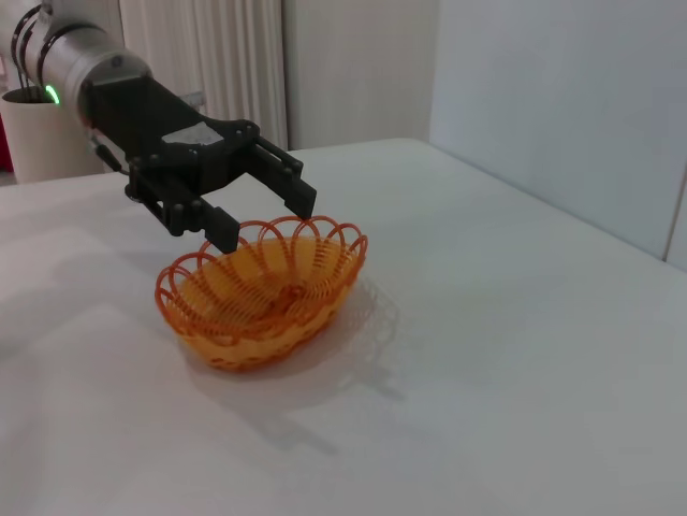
Input: From the camera, how far is the spot at pixel (424,122)?
Output: 39.1 inches
Input: closer to camera: the spot at pixel (365,44) or the basket @ (264,290)?
Output: the basket @ (264,290)
Input: depth of the spot at pixel (581,27)
Output: 23.6 inches
Input: Check if the spot at pixel (540,195) is closer to camera than the spot at pixel (281,51). Answer yes or no.
Output: yes
Input: Distance from camera to the spot at pixel (59,419): does it exceed 30 inches? Answer yes or no.
Output: no
Input: Camera distance of the spot at pixel (356,395)?
Output: 15.5 inches
Input: How far would I have to move to get from the basket @ (264,290) to the spot at pixel (356,395) in a straight line?
Output: 5.2 inches
